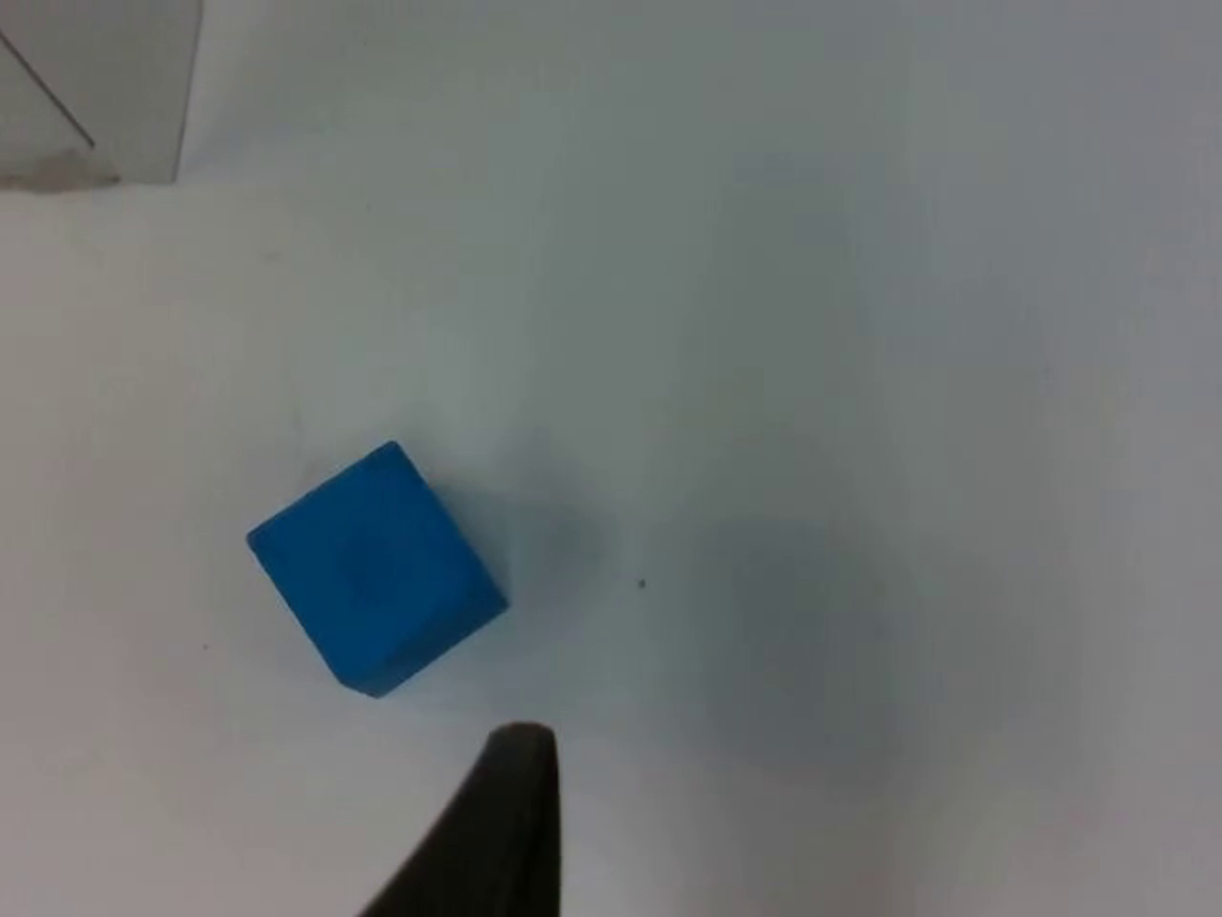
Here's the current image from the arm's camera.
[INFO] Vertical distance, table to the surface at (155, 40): 0.030 m
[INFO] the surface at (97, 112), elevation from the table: 0.045 m
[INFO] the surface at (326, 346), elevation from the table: 0.000 m
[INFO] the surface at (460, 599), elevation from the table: 0.050 m
